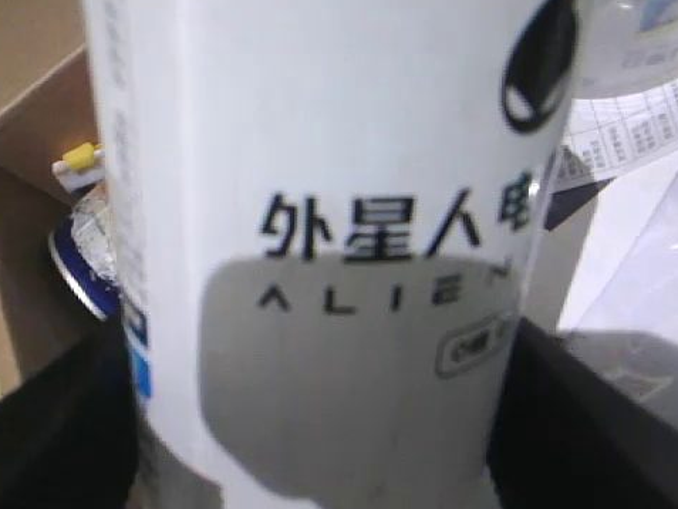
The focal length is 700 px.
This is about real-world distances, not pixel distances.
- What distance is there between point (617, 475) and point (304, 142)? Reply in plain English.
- About 48 mm.
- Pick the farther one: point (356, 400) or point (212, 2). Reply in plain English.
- I'd go with point (356, 400).
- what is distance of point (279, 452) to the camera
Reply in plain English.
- Somewhere near 86 mm.
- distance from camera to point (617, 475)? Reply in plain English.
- Its depth is about 77 mm.
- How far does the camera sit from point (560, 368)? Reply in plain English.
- About 100 mm from the camera.
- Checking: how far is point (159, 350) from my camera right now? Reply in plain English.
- Somewhere near 84 mm.
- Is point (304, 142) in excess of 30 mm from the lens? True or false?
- true
